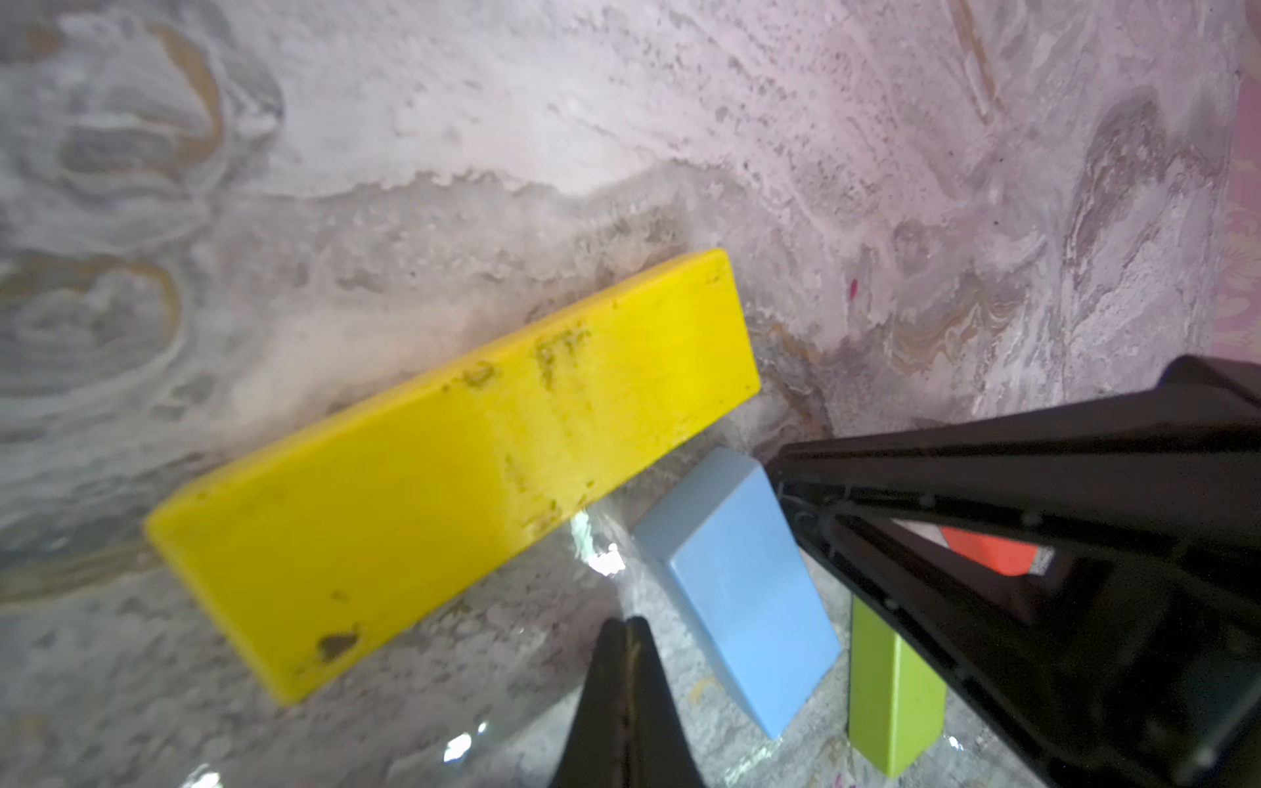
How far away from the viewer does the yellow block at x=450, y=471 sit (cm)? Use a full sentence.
Along the camera's viewing axis, the yellow block at x=450, y=471 is 6.3 centimeters out.
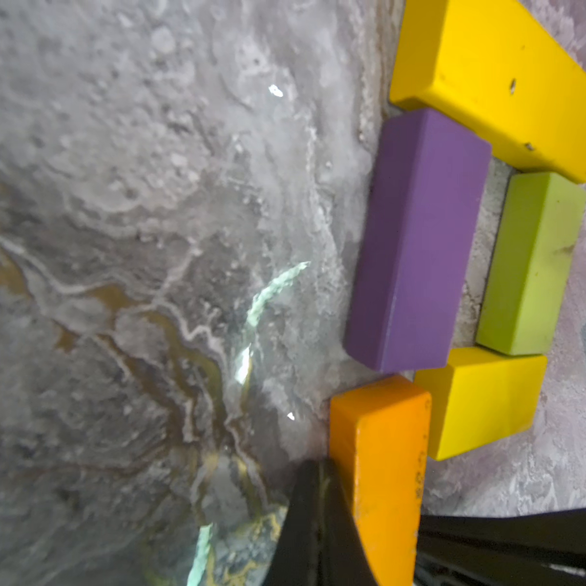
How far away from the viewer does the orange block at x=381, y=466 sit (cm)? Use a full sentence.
Along the camera's viewing axis, the orange block at x=381, y=466 is 9.1 centimeters out.
